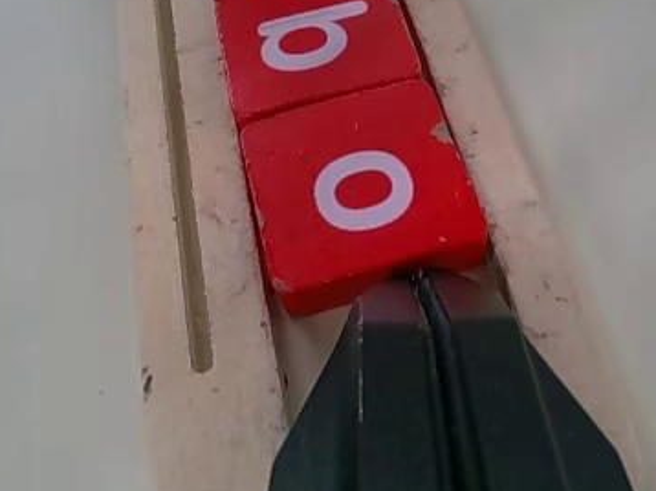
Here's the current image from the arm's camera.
[request] Would the robot find the red block near (361,189) too wide for its fingers, which open to 2.3 inches? (Y/N)
[reply] N
[request] For the long pale wooden tray near (222,392) to end up at the red block near (361,189), does it shift right or left?
[reply] right
[request] The red block near (361,189) is the goal: which vertical direction on screen gets the long pale wooden tray near (222,392) there?
[reply] up
